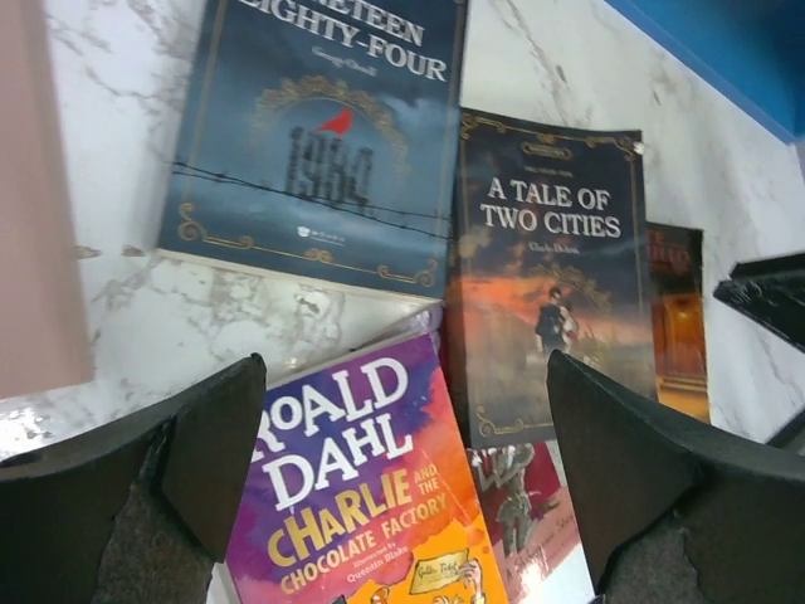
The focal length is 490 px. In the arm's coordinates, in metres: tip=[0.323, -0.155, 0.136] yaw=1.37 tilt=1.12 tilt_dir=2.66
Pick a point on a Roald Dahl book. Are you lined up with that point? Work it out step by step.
Roald Dahl book: pixel (359, 512)
Where the gripper would land if it went straight down: (301, 374)
Offset right in the picture ≈ 0.032 m
Offset up in the picture ≈ -0.068 m
Picture right, in the arm's axes = (cos(yaw), sin(yaw)) = (cos(1.37), sin(1.37)) = (0.199, 0.980)
Picture up, in the arm's axes = (-sin(yaw), cos(yaw)) = (-0.980, 0.199)
Move = offset right × picture right + offset up × picture up = 0.032 × (0.199, 0.980) + (-0.068) × (-0.980, 0.199) = (0.073, 0.018) m
Goal = tip + move = (0.323, -0.155) + (0.073, 0.018) = (0.396, -0.137) m
Distance to move = √(0.073² + 0.018²) = 0.075 m
Lined up (within 0.02 m)? 0.075 ≥ 0.02, so no
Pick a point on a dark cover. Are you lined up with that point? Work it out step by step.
Dark cover: pixel (315, 164)
Where the gripper would land if it went straight down: (301, 374)
Offset right in the picture ≈ 0.002 m
Offset up in the picture ≈ 0.107 m
Picture right, in the arm's axes = (cos(yaw), sin(yaw)) = (cos(1.37), sin(1.37)) = (0.199, 0.980)
Picture up, in the arm's axes = (-sin(yaw), cos(yaw)) = (-0.980, 0.199)
Move = offset right × picture right + offset up × picture up = 0.002 × (0.199, 0.980) + 0.107 × (-0.980, 0.199) = (-0.104, 0.023) m
Goal = tip + move = (0.323, -0.155) + (-0.104, 0.023) = (0.219, -0.132) m
Distance to move = √((-0.104)² + 0.023²) = 0.107 m
Lined up (within 0.02 m)? 0.107 ≥ 0.02, so no
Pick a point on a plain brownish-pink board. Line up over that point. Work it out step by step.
Plain brownish-pink board: pixel (45, 355)
Where the gripper would land if it went straight down: (301, 374)
Offset right in the picture ≈ -0.105 m
Offset up in the picture ≈ 0.007 m
Picture right, in the arm's axes = (cos(yaw), sin(yaw)) = (cos(1.37), sin(1.37)) = (0.199, 0.980)
Picture up, in the arm's axes = (-sin(yaw), cos(yaw)) = (-0.980, 0.199)
Move = offset right × picture right + offset up × picture up = -0.105 × (0.199, 0.980) + 0.007 × (-0.980, 0.199) = (-0.028, -0.102) m
Goal = tip + move = (0.323, -0.155) + (-0.028, -0.102) = (0.295, -0.257) m
Distance to move = √((-0.028)² + (-0.102)²) = 0.106 m
Lined up to begin with (within 0.02 m)? 0.106 ≥ 0.02, so no
